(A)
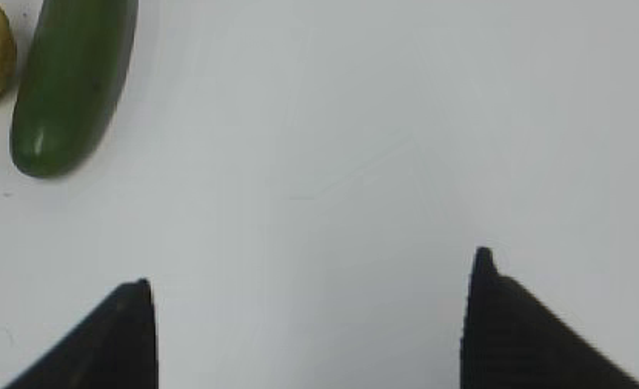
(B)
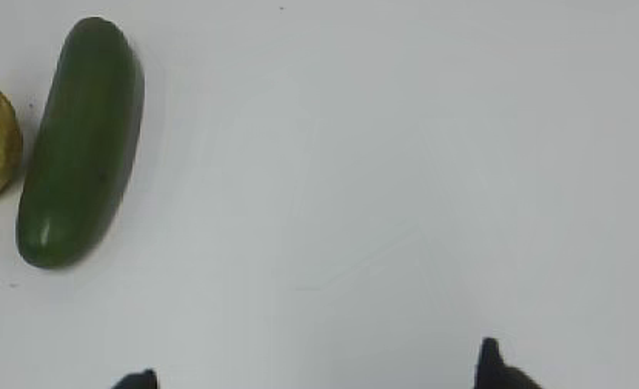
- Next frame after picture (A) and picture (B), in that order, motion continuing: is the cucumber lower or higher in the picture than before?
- Lower.
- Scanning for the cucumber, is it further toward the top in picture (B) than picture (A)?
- No.
